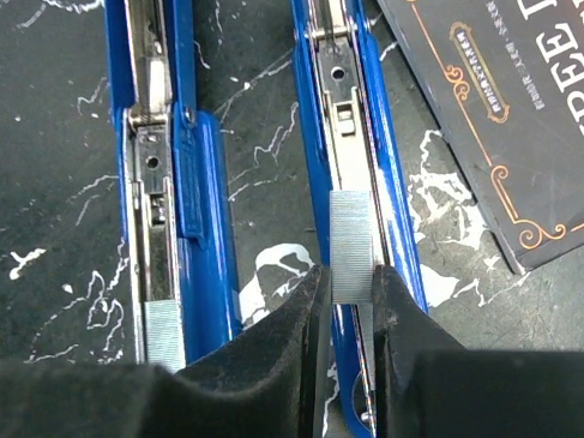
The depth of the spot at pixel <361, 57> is one hundred seventy millimetres.
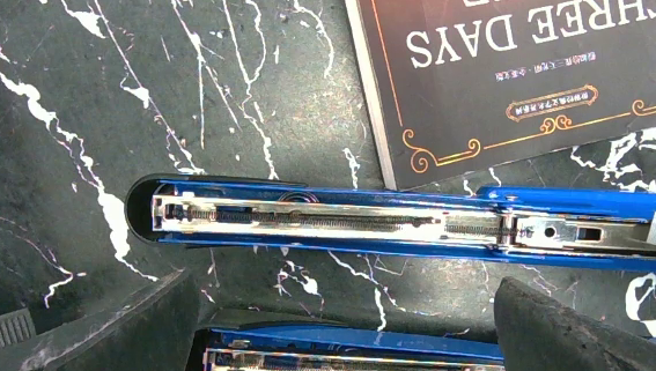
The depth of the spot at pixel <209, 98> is two hundred eight millimetres.
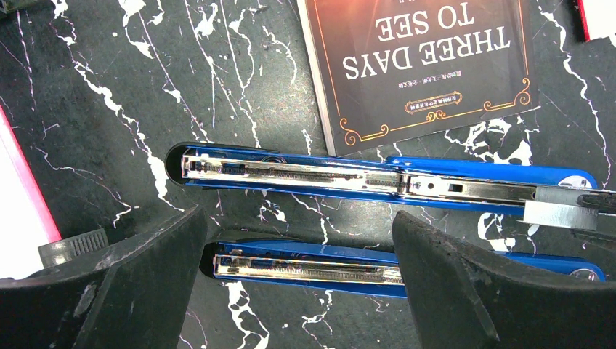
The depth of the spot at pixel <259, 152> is one hundred eighty-eight millimetres.
